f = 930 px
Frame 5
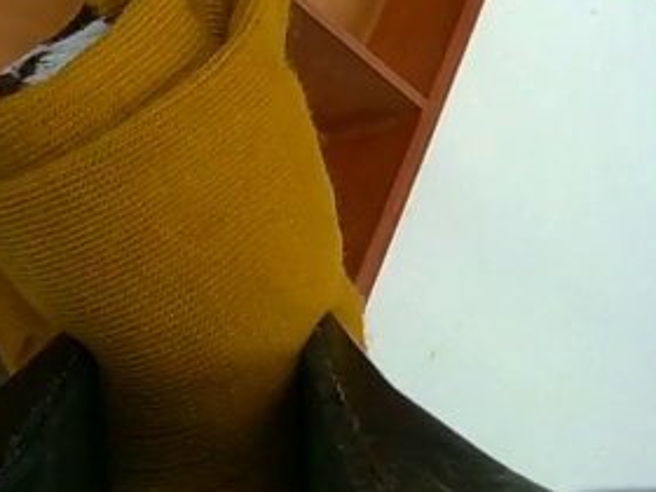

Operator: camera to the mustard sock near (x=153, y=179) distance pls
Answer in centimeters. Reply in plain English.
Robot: Around 10.4 centimeters.
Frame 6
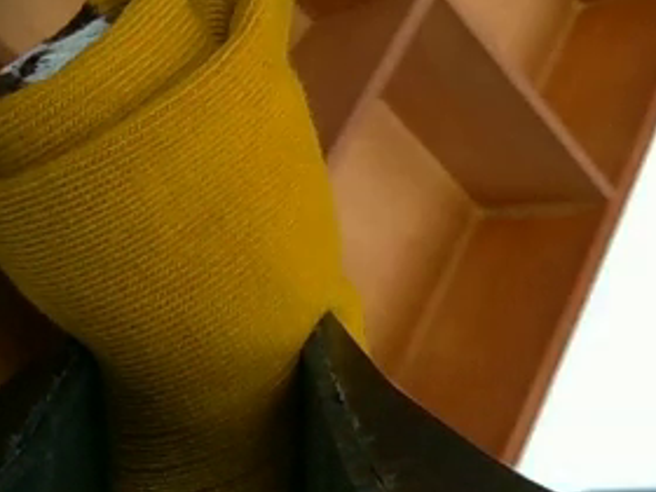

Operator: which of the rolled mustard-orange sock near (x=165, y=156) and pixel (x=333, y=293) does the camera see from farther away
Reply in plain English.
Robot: Pixel (x=333, y=293) lies farther out.
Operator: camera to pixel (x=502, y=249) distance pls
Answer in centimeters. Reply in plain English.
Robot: Maybe 27.7 centimeters.
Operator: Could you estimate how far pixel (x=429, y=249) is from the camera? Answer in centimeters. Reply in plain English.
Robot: Its depth is about 27.9 centimeters.
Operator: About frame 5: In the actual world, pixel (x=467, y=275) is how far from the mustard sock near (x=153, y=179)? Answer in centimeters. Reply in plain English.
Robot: It's about 24.6 centimeters.
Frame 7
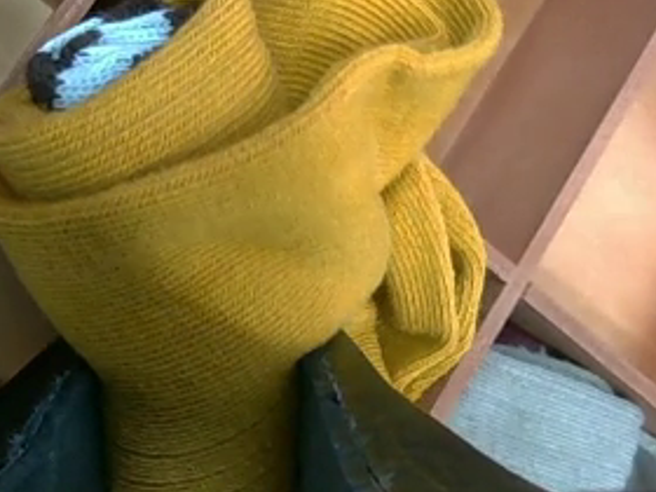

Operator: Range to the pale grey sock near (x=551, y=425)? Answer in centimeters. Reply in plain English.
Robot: Approximately 17.4 centimeters.
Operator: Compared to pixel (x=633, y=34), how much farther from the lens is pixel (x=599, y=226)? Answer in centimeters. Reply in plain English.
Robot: Pixel (x=599, y=226) is farther by 4.5 centimeters.
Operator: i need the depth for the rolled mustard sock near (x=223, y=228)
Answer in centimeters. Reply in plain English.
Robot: It's roughly 10.7 centimeters from the lens.
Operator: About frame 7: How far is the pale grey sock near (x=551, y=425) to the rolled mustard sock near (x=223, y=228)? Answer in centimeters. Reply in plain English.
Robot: Around 9.2 centimeters.
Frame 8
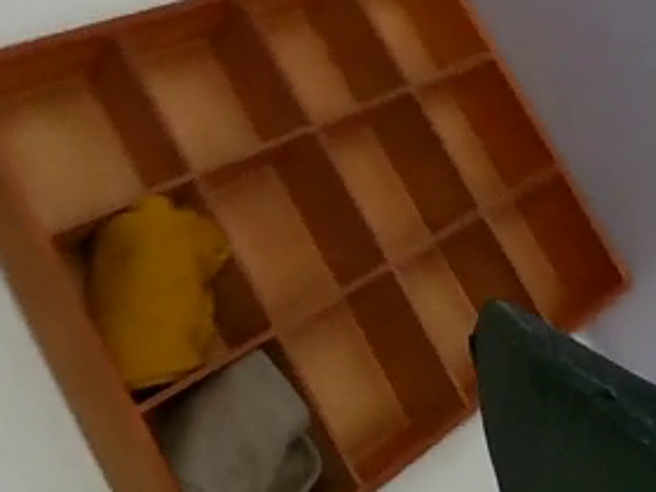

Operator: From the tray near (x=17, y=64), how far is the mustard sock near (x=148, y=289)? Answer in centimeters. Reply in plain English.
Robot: ~12.6 centimeters
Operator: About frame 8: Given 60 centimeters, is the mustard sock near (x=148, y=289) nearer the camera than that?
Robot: Yes
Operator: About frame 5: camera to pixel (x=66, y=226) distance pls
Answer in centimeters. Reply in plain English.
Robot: That's 10.4 centimeters.
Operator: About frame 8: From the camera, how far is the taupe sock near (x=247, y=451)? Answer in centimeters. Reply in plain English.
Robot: About 41.4 centimeters from the camera.
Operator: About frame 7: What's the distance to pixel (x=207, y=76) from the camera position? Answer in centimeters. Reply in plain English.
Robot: Pixel (x=207, y=76) sits about 10.4 centimeters away.
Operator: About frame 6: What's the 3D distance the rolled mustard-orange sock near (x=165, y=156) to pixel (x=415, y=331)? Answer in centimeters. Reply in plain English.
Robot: Close to 18.0 centimeters.
